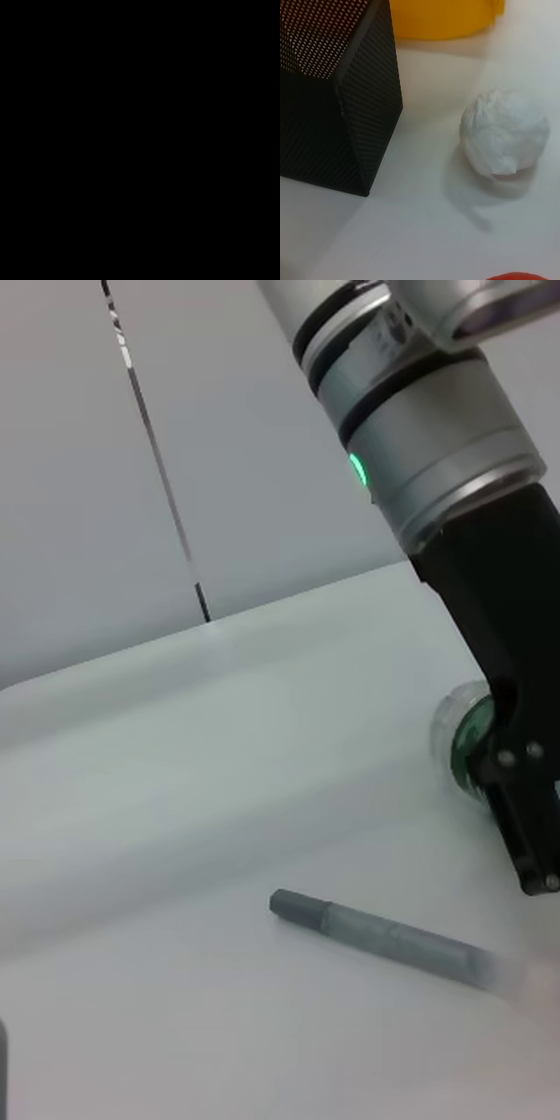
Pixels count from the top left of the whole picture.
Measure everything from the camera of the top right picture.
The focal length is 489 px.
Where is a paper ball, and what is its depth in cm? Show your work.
Position in the image: (505, 133)
Edge pixels: (476, 170), (527, 99)
Span in the image = √((527 - 476)² + (170 - 99)²) = 87 px
True span ≈ 5.0 cm
Distance = focal length × true span / span in the image = 489 × 5.0 / 87 = 28.1 cm
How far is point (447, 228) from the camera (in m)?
0.28
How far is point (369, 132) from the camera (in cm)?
26.9
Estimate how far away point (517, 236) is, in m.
0.28
